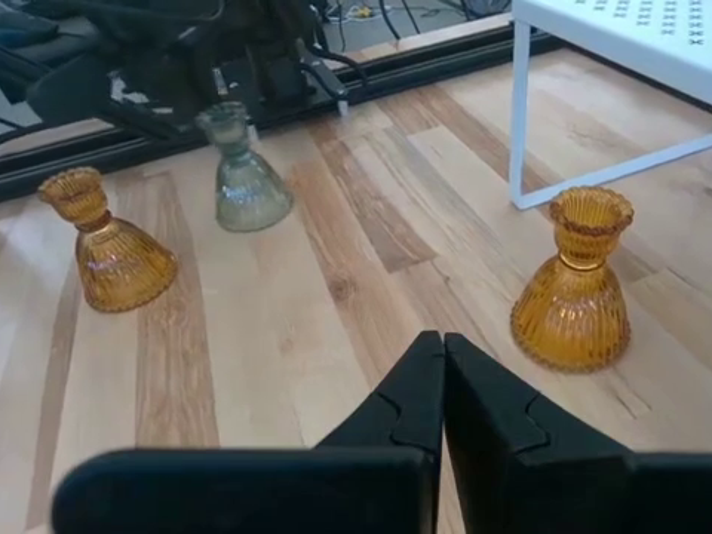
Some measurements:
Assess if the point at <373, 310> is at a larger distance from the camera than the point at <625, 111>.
no

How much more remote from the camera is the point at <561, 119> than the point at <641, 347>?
approx. 20.4 centimetres

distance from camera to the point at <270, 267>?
approx. 37.0 centimetres

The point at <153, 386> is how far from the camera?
approx. 30.5 centimetres

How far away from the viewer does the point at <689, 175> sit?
approx. 36.7 centimetres

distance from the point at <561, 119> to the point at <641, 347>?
approx. 28.5 centimetres

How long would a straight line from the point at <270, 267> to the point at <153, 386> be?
approx. 11.5 centimetres

